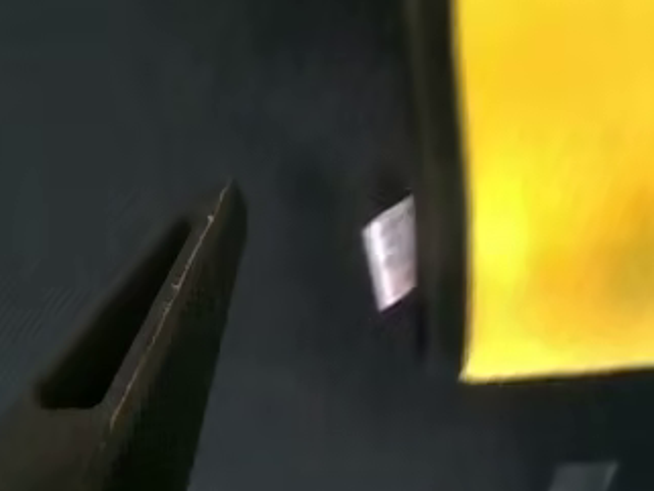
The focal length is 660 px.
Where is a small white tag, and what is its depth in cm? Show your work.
Position in the image: (390, 231)
Opposite edges: (388, 211), (392, 305)
Span in the image = √((392 - 388)² + (305 - 211)²) = 94 px
Actual span ≈ 2.6 cm
Distance from the camera = focal length × actual span / span in the image = 660 × 2.6 / 94 = 18.3 cm
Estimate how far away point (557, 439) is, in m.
0.195
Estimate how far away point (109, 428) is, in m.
0.072
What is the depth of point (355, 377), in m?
0.184
